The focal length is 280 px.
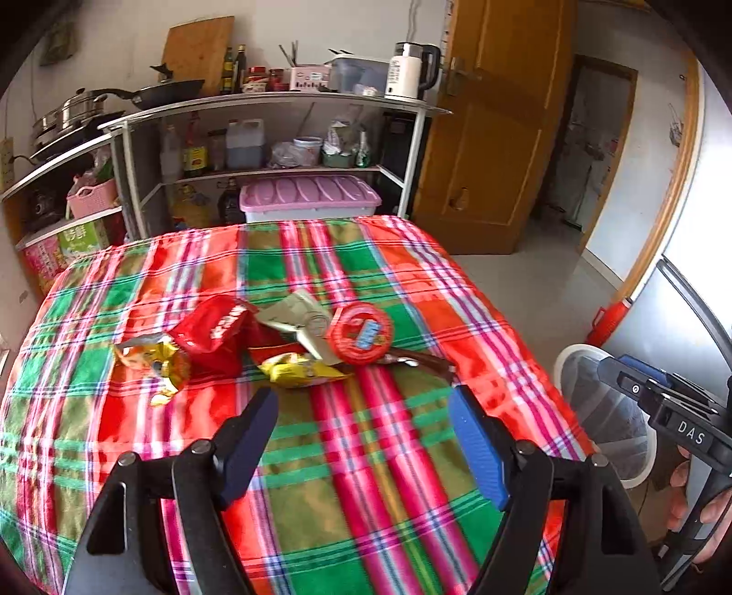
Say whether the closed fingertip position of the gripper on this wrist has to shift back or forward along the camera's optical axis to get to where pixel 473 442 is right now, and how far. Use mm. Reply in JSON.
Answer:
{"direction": "back", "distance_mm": 47}

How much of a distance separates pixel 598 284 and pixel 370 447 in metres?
2.396

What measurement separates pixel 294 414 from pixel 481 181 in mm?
1359

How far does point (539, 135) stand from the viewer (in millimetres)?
1022

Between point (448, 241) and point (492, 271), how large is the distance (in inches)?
11.84

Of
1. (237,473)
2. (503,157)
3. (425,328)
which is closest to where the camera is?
(237,473)

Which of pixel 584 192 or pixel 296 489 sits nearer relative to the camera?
pixel 296 489

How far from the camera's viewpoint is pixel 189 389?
178 millimetres

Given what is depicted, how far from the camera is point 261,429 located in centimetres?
8.9

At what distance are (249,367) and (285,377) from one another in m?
0.046

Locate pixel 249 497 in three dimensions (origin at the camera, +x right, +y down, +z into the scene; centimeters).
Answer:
(-6.7, 10.9, 13.3)

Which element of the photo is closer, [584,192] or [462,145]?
[462,145]

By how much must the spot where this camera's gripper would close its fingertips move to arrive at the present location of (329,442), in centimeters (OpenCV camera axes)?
(-2.1, 4.8, 3.9)

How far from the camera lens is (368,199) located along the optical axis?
1.016 metres

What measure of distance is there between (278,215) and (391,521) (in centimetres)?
96.1

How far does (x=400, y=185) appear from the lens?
101.1 cm

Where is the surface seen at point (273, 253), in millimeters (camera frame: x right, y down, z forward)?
(-104, -73, 315)

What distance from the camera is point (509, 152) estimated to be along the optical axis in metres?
1.071

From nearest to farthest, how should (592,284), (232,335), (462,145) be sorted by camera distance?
(232,335), (462,145), (592,284)

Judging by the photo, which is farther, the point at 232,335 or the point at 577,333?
the point at 577,333

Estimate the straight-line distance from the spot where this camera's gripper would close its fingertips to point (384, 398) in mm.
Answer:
74

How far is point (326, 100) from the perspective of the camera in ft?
2.346

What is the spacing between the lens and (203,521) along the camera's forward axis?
4.3 cm

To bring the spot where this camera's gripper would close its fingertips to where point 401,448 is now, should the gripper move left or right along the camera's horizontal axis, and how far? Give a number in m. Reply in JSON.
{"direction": "right", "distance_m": 0.027}

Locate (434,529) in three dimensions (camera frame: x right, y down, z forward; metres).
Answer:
(0.045, 0.131, 0.131)

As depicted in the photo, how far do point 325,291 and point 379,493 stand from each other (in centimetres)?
19.3

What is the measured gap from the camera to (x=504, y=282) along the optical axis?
4.399ft
